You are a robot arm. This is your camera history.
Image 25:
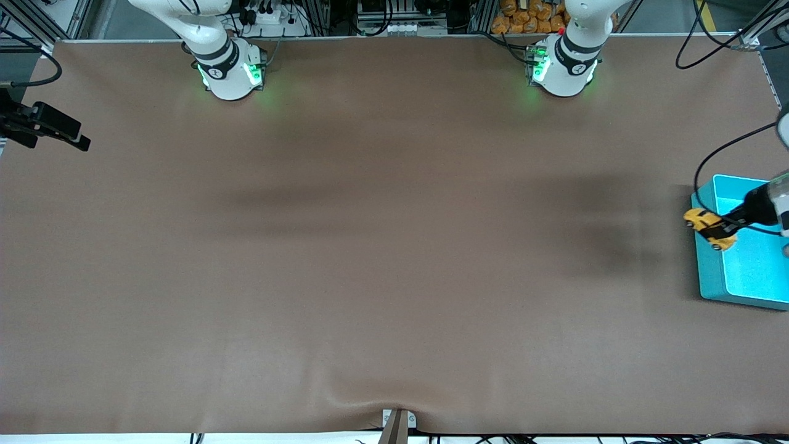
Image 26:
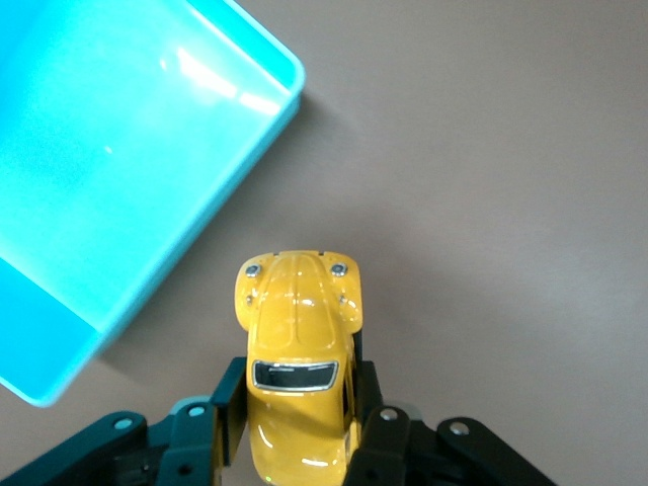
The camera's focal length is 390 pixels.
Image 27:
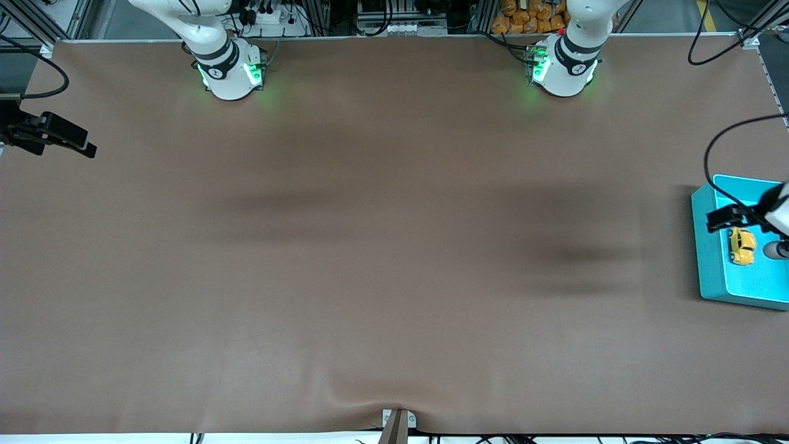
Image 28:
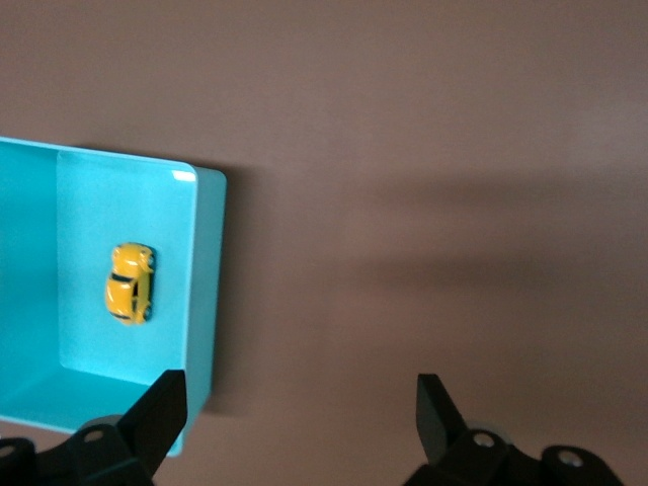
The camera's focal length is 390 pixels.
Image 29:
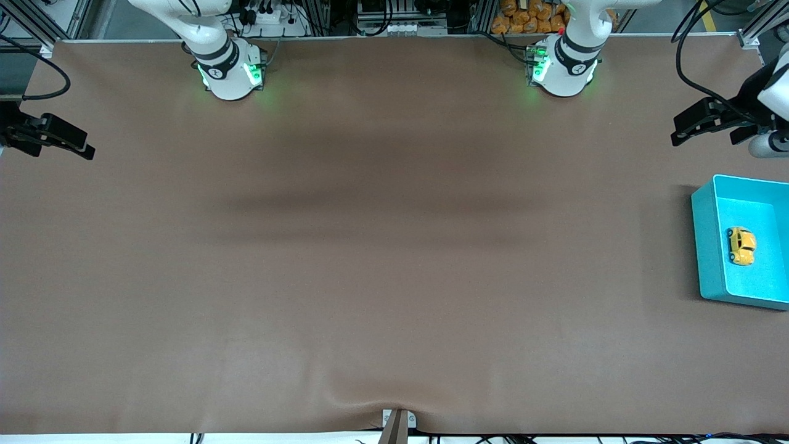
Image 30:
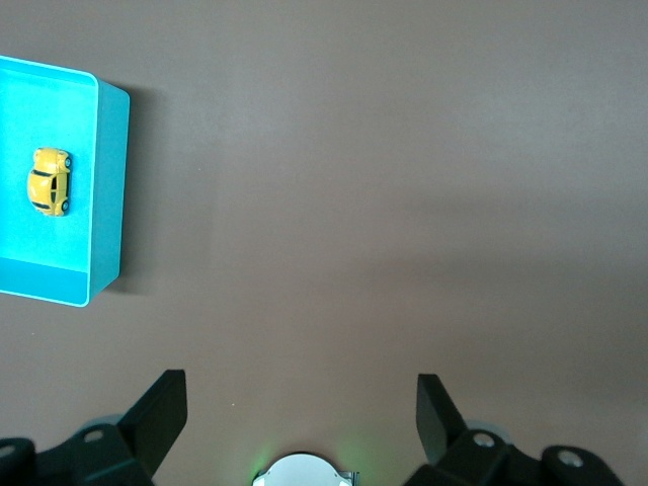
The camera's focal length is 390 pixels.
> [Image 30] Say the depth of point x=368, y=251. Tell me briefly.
0.640 m, roughly.
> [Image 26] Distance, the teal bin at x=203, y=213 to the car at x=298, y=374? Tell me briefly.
Roughly 0.186 m in a straight line.
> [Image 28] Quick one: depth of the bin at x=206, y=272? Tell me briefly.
Depth: 0.439 m.
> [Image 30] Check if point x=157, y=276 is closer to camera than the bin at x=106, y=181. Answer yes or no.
No.
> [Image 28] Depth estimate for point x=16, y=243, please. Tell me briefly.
Close to 0.455 m.
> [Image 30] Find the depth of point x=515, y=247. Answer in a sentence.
I'd say 0.635 m.
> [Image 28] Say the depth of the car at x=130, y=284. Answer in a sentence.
I'd estimate 0.468 m.
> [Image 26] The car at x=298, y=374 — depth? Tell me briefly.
Depth: 0.135 m.
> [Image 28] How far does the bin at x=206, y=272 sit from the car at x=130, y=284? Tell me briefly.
Straight line: 0.106 m.
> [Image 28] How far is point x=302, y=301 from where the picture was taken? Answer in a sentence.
It's 0.485 m away.
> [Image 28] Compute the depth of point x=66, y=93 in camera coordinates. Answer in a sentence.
It's 0.472 m away.
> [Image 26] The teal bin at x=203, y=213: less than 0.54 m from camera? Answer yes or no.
Yes.
